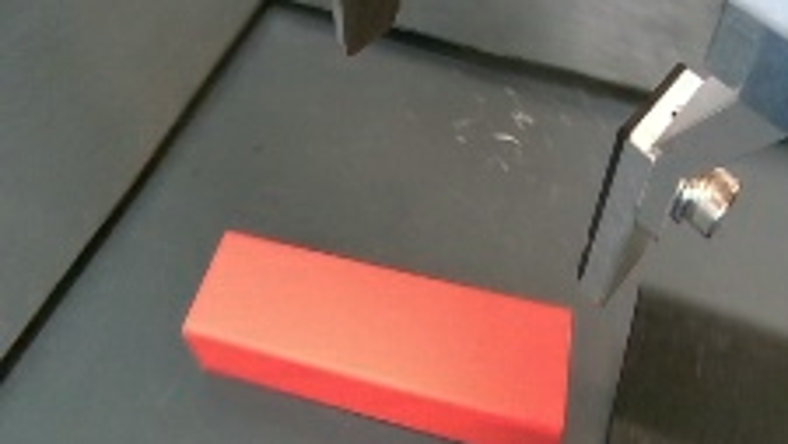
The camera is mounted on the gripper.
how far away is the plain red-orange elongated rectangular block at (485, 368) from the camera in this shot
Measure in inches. About 8.1in from the camera.
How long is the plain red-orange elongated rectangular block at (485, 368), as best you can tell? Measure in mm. around 149mm
